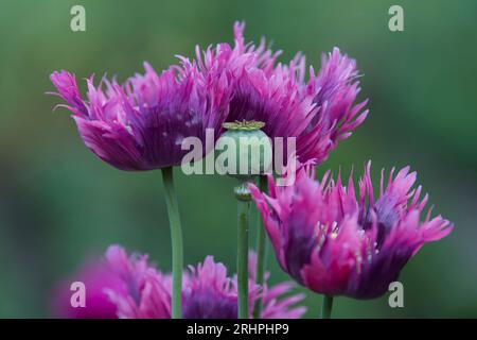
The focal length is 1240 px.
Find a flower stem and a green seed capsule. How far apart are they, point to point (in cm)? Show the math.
Flower stem: at (174, 241), depth ≈ 64.8 cm
Green seed capsule: at (244, 150), depth ≈ 61.4 cm
Difference in the image plane ≈ 5.9 cm
Depth difference = 64.8 − 61.4 = 3.4 cm
Straight-line distance = √(difference in the image plane² + depth difference²) = √(5.9² + 3.4²) = 6.8 cm
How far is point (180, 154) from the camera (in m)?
0.642
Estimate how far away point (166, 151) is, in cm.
64.0
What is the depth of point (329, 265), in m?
0.592
